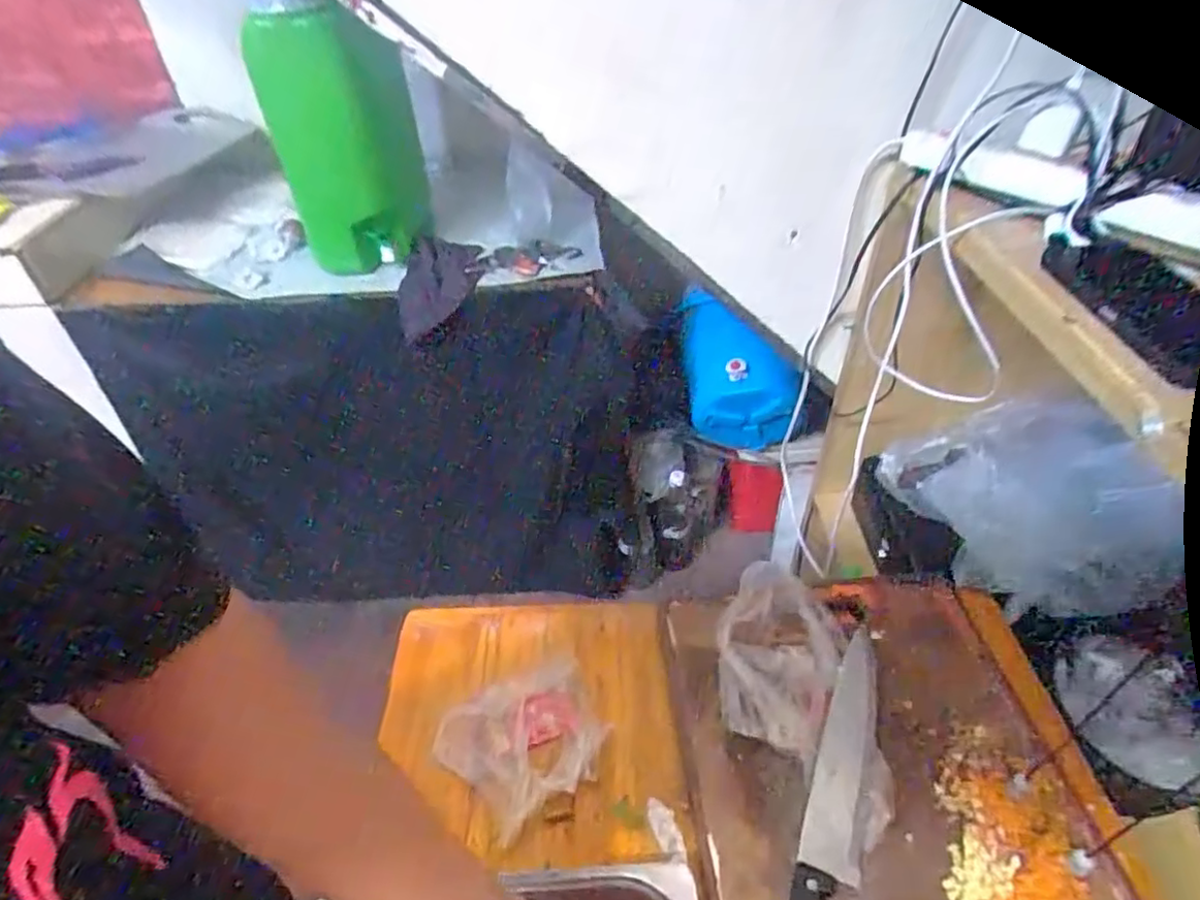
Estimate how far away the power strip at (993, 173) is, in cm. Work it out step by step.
Opposite edges: (903, 148), (1084, 191)
Real span ≈ 16.7 cm
Span in the image = sqrt((1084 - 903)^2 + (191 - 148)^2) = 186 px
Focal length ≈ 660 px
Distance = focal length * real span / span in the image = 660 * 16.7 / 186 = 59.3 cm
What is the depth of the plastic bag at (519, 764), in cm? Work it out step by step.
Opposite edges: (438, 764), (575, 662)
Real span ≈ 15.0 cm
Span in the image = sqrt((575 - 438)^2 + (764 - 662)^2) = 171 px
Distance = focal length * real span / span in the image = 660 * 15.0 / 171 = 57.9 cm
